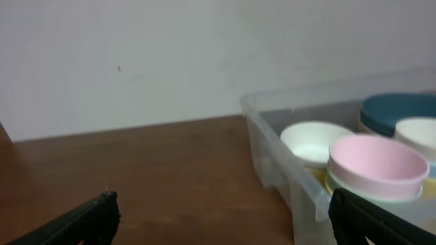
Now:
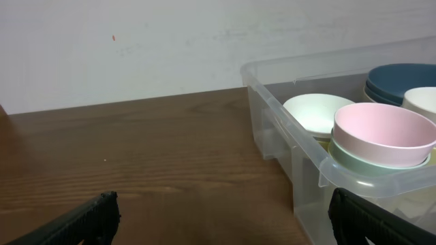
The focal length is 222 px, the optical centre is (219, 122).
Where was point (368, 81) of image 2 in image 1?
[362, 110]
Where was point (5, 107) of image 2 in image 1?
[9, 133]
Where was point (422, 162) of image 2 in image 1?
[415, 194]
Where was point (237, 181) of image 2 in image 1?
[237, 210]
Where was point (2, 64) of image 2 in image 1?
[12, 94]
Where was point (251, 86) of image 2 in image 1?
[249, 117]
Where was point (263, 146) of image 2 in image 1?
[263, 174]
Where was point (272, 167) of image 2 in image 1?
[273, 196]
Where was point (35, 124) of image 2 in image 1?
[39, 151]
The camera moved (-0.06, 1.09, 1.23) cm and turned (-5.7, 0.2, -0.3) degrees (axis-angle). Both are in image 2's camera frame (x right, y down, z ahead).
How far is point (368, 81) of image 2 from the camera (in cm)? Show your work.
Match in image 1: (362, 110)
Lens distortion: small
With the camera's turn undone = (362, 110) rotated by (5.7, -0.2, 0.3) degrees = (362, 88)
Shift in y = 88 - 81 = 7 px, too small to triangulate
Estimated depth ~ 34.4 cm
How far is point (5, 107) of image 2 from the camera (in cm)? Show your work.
Match in image 1: (9, 133)
Lens distortion: small
With the camera's turn undone = (9, 133) rotated by (5.7, -0.2, 0.3) degrees = (7, 110)
Shift in y = 110 - 107 = 3 px, too small to triangulate
Estimated depth ~ 58.2 cm
